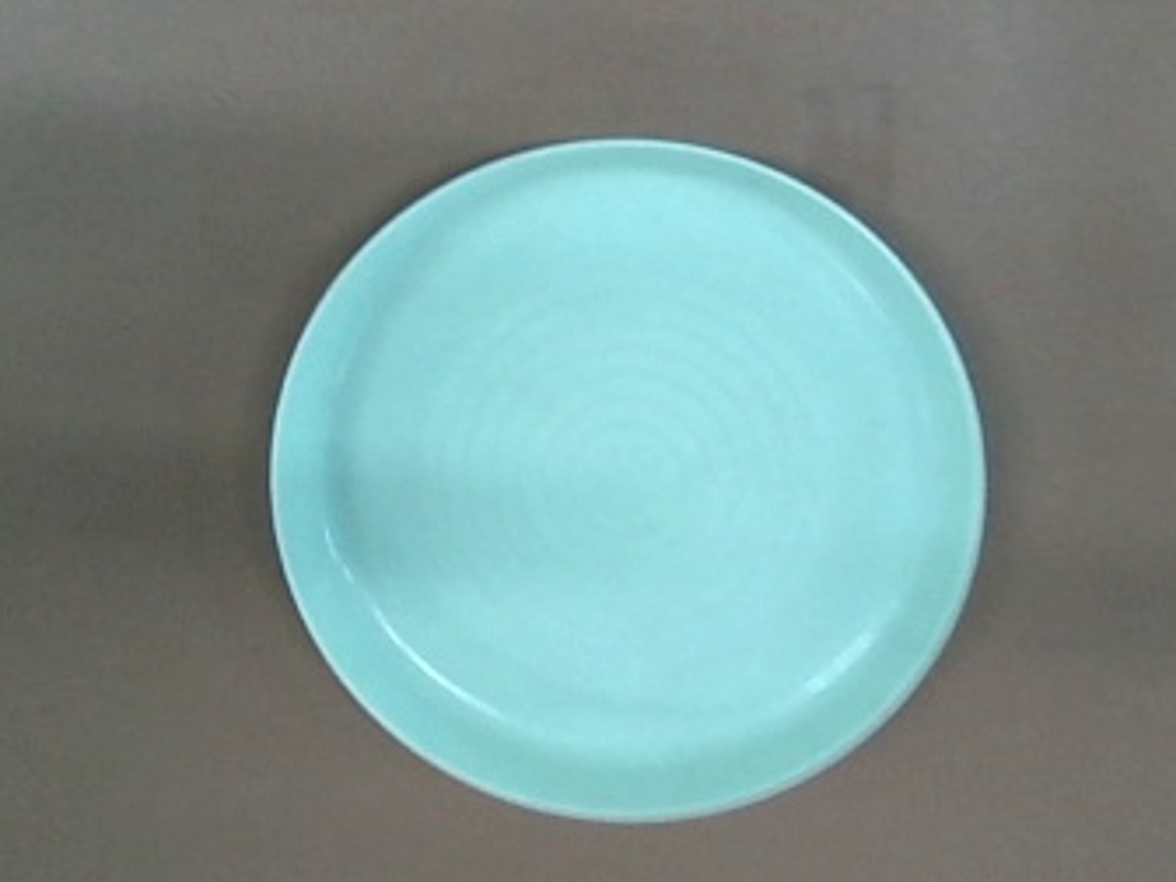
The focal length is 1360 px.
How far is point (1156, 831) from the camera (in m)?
0.40
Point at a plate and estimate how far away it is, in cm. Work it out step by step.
Position in the image: (631, 463)
Edges: (278, 430), (978, 530)
Size in pixels = sqrt((978 - 278)**2 + (530 - 430)**2) = 707 px
True size ~ 19.0 cm
Distance from the camera = focal length * true size / size in pixels = 1360 * 19.0 / 707 = 36.5 cm
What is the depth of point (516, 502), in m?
0.37
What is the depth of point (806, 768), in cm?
38.2
